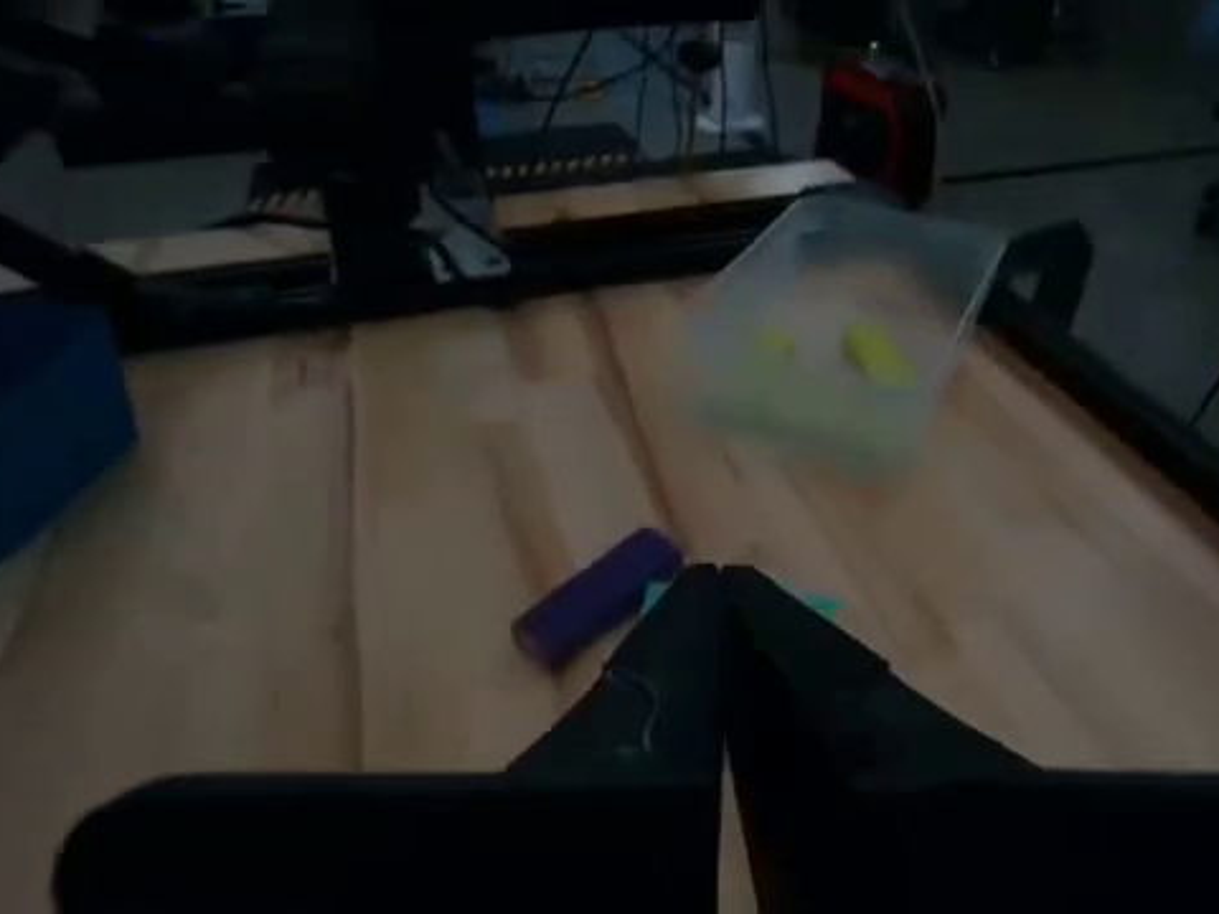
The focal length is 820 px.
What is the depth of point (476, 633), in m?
0.334
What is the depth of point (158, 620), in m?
0.341
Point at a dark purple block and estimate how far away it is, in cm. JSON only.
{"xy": [590, 605], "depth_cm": 32.6}
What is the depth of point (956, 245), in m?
0.482
